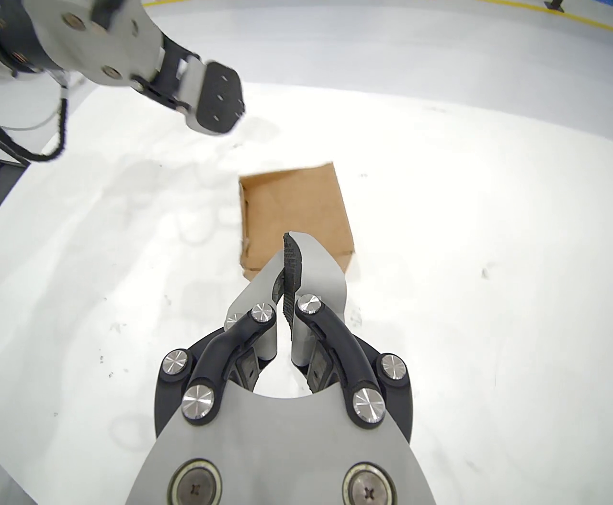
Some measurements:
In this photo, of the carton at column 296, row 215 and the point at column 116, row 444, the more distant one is the point at column 116, row 444.
